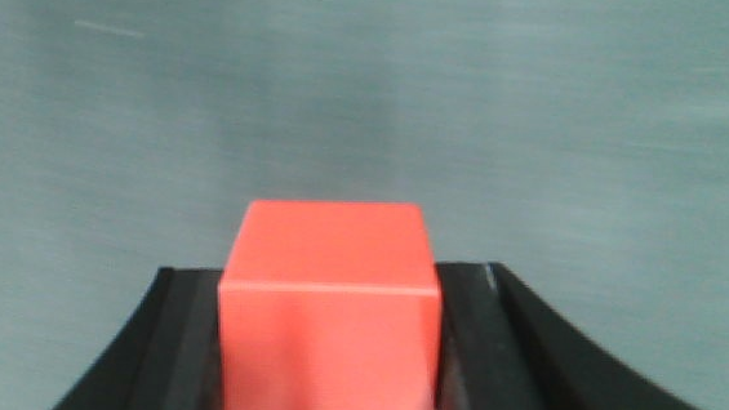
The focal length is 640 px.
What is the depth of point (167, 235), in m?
0.174
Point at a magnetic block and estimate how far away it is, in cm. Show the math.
Position in the image: (329, 286)
Edges: (221, 333), (439, 333)
Span in the image = 439 - 221 = 218 px
Actual span ≈ 3.3 cm
Depth = focal length · actual span / span in the image = 640 · 3.3 / 218 = 9.7 cm
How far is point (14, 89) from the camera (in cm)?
16.8
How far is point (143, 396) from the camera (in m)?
0.080
